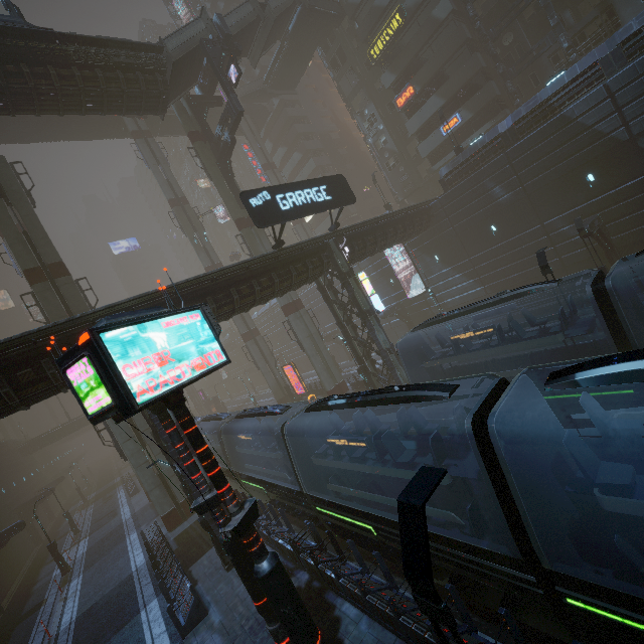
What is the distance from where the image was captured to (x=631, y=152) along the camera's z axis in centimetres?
1952

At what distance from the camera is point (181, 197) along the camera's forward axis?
1524 inches

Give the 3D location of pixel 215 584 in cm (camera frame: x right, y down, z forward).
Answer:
(-443, 1094, 1344)

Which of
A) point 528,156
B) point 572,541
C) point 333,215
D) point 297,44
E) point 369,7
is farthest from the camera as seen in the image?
point 333,215

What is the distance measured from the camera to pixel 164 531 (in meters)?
21.5

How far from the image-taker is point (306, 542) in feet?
41.6

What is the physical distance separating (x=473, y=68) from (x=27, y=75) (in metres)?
35.4

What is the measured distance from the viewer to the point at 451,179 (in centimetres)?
2756

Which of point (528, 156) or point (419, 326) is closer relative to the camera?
point (419, 326)

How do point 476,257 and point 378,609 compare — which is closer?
point 378,609

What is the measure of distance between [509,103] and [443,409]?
34.2 m

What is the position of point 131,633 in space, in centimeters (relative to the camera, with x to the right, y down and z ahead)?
(-782, 1277, 1320)

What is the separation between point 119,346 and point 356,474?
10887mm

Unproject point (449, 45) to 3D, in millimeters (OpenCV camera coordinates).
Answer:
(12471, -27061, 31547)

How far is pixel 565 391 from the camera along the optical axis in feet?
35.0

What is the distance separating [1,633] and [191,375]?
27809 millimetres

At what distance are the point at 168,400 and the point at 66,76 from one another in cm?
2549

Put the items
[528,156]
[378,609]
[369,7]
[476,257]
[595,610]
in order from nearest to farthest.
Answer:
[595,610]
[378,609]
[528,156]
[476,257]
[369,7]

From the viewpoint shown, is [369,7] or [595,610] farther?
[369,7]

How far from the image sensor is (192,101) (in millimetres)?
29562

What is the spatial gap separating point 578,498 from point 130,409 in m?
8.73

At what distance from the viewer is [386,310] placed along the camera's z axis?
3416cm

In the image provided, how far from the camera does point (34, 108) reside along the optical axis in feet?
67.0
